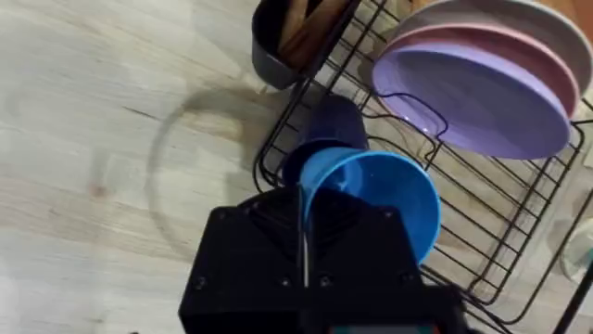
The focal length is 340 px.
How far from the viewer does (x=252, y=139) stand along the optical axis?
14.24 inches

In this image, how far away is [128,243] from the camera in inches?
13.33

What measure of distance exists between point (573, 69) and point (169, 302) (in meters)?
0.426

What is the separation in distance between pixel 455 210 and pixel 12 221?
1.572 ft

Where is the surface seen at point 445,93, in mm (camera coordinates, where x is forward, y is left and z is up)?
(335, -143, 68)

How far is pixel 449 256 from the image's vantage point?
438 millimetres

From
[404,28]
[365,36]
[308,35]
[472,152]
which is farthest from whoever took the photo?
[472,152]

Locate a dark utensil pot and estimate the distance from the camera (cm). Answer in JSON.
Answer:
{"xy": [279, 46], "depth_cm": 28.8}

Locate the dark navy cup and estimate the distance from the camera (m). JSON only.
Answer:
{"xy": [334, 125], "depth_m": 0.290}

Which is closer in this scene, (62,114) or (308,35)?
(308,35)

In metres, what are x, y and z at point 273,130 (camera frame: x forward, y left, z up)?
(0.360, 0.028, 0.034)

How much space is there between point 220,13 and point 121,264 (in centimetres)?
27.1

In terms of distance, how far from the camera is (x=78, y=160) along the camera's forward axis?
1.048 feet

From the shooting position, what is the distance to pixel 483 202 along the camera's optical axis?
448 mm

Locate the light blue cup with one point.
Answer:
(380, 199)

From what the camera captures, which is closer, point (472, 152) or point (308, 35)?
point (308, 35)

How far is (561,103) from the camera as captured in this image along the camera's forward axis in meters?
0.264

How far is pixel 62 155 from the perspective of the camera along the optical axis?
316 mm

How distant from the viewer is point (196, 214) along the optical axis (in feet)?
1.160

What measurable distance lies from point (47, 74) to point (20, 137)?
62 millimetres
